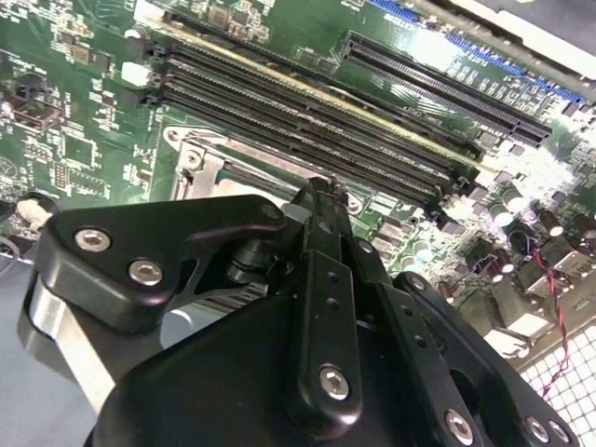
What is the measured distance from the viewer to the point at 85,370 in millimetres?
65

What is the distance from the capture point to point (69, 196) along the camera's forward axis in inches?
8.08

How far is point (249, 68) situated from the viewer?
150 millimetres

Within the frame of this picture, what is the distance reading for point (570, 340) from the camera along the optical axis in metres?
0.18

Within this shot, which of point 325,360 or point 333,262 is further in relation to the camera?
point 333,262

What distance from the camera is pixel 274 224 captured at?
106mm

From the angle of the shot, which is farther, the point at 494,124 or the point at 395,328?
the point at 494,124

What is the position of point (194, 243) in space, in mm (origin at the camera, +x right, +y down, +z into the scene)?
(-24, 5, 85)

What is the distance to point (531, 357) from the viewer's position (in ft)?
0.63

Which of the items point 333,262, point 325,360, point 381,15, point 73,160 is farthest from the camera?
point 73,160

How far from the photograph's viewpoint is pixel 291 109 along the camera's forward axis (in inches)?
6.25

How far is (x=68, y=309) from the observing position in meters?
0.07

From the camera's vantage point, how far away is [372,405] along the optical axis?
70 millimetres

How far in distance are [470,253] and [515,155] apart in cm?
5.8

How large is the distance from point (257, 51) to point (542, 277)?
6.80 inches

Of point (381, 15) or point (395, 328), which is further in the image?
point (381, 15)

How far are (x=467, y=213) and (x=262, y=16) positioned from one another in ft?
0.39

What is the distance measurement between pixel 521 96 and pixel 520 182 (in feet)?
0.14

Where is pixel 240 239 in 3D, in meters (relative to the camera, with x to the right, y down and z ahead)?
(-0.015, 0.005, 0.103)

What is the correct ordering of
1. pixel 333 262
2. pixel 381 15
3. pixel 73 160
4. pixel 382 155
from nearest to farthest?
pixel 333 262, pixel 381 15, pixel 382 155, pixel 73 160

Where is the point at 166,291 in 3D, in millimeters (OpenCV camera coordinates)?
(-24, 13, 68)

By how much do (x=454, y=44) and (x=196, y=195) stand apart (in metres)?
0.13

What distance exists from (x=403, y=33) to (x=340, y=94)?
1.28 inches
